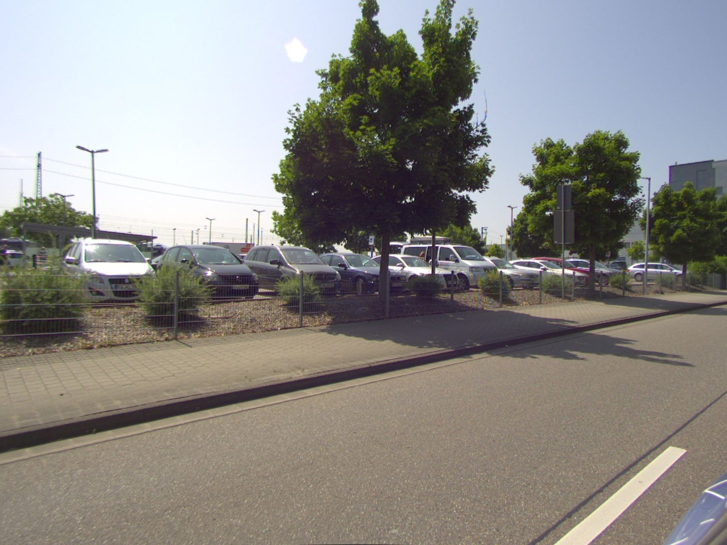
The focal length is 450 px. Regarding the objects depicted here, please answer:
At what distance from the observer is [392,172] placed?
34.1ft

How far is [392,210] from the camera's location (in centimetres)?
1118

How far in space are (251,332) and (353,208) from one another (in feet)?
12.4

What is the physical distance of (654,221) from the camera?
94.3 feet

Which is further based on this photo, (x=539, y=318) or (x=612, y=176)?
(x=612, y=176)

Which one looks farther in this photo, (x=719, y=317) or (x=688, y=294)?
(x=688, y=294)

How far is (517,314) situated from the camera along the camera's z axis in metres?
12.3

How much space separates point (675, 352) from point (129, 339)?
9.48 meters

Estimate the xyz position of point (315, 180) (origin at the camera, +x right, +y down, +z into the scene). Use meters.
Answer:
(-1.13, -2.11, 10.66)

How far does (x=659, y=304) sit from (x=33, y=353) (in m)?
18.8

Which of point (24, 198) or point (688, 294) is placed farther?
point (24, 198)

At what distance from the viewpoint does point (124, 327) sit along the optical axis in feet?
25.3

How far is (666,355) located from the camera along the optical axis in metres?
7.79

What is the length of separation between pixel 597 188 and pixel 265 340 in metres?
15.4

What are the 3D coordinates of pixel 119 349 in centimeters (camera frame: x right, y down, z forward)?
(-362, 110, 665)

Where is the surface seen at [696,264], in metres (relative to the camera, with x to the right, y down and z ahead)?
(24.15, -0.58, 33.10)

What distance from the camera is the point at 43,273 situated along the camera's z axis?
7.64m

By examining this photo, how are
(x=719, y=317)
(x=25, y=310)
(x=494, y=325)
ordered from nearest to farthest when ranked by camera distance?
(x=25, y=310) → (x=494, y=325) → (x=719, y=317)

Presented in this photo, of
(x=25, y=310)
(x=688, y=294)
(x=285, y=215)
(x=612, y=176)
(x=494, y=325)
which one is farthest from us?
(x=688, y=294)

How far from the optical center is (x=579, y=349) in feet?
27.4

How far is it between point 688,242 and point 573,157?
13.3 metres

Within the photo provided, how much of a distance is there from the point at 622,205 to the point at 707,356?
492 inches

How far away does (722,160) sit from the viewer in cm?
7948
